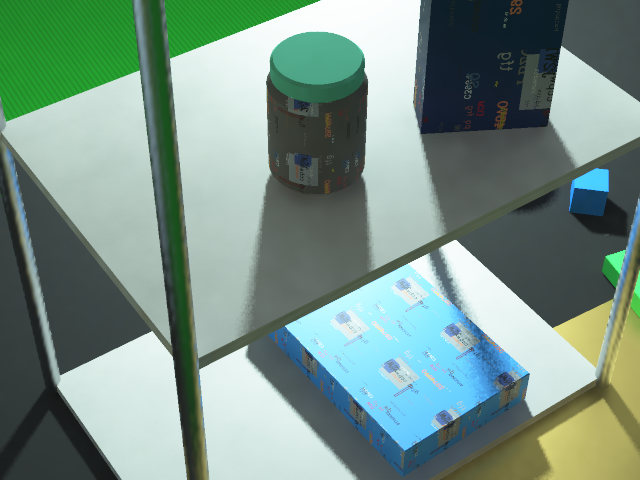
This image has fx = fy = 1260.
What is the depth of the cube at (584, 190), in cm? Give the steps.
True size: about 3.6 cm
Edge pixels: (571, 189), (607, 193)
Size in the image = sqrt((607 - 571)^2 + (193 - 189)^2) = 36 px
Depth = focal length * true size / size in the image = 1260 * 3.6 / 36 = 126.0 cm
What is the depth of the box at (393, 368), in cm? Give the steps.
True size: about 14.6 cm
Edge pixels: (344, 415), (457, 308)
Size in the image = sqrt((457 - 344)^2 + (415 - 308)^2) = 156 px
Depth = focal length * true size / size in the image = 1260 * 14.6 / 156 = 117.9 cm
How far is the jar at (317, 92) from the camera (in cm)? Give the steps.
True size: about 11.0 cm
Edge pixels: (317, 31), (317, 194)
Size in the image = 194 - 31 = 163 px
Depth = focal length * true size / size in the image = 1260 * 11.0 / 163 = 85.0 cm
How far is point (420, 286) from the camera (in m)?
1.16
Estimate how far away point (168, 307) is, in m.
0.72
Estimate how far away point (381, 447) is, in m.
1.06
